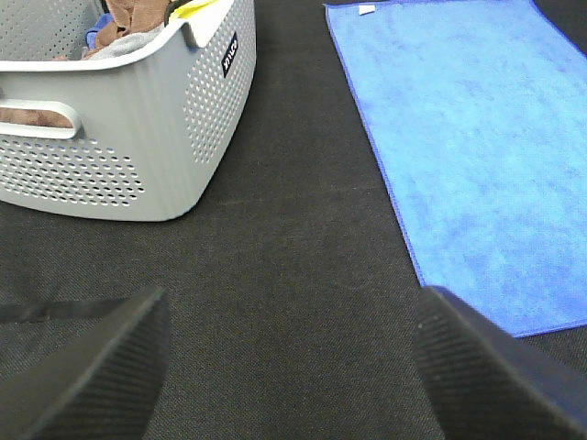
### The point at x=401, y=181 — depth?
48.5 cm

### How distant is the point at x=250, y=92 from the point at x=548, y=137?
36.2 cm

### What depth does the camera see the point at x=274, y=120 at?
55.1 cm

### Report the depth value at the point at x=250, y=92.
58.9 cm

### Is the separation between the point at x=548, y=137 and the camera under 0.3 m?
no

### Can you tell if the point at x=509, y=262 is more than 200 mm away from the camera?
yes

